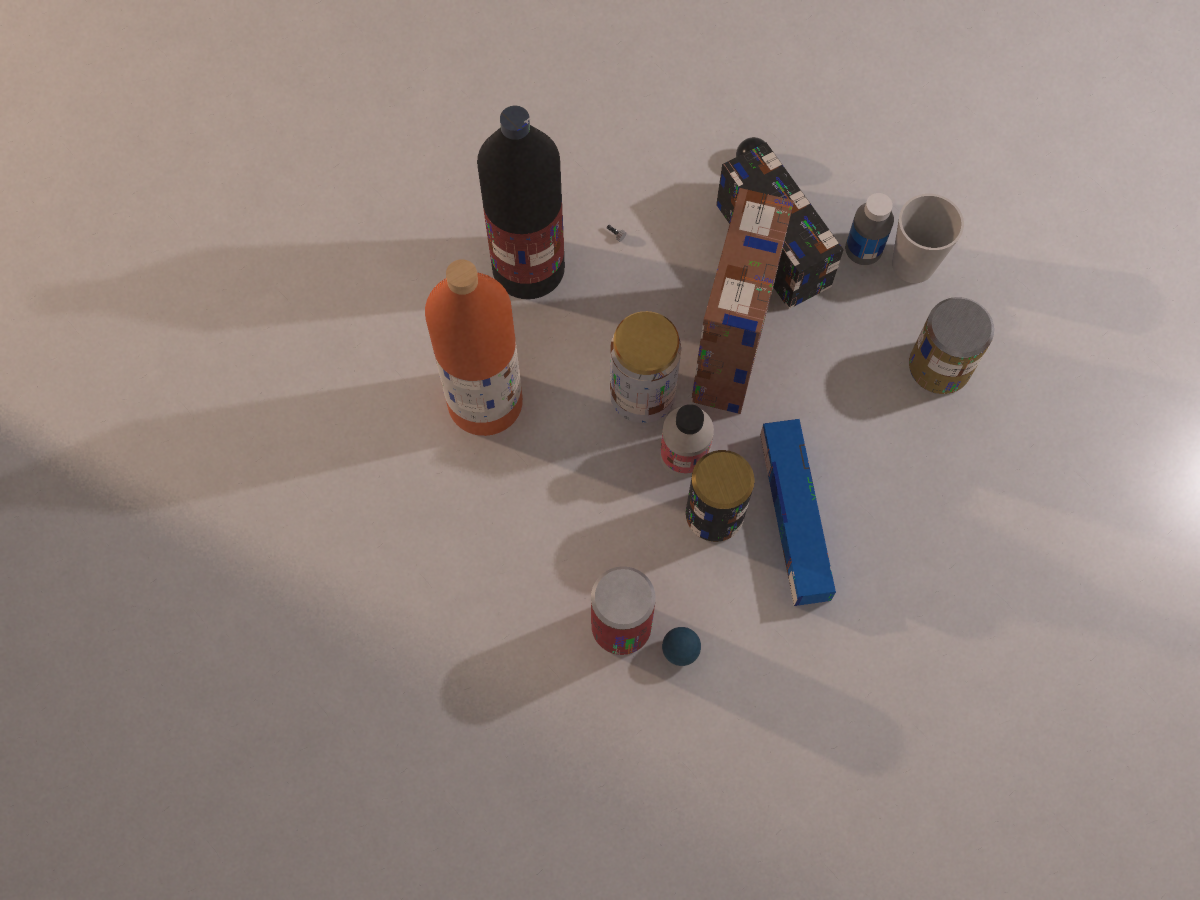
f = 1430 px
> Tell me if the jar at pixel <644, 366> is nearer to the camera than 0.65m. Answer yes or no.
no
> Need depth of the surface at <328, 206> from the camera. Use m. Roughly is fine.
1.8m
> What's the distance to the bottle at pixel <685, 439> from the camera position (m)? Roughly is fine.
1.6m
> What's the range from the camera to the surface at <709, 235> (m)? Roughly is fine.
1.8m
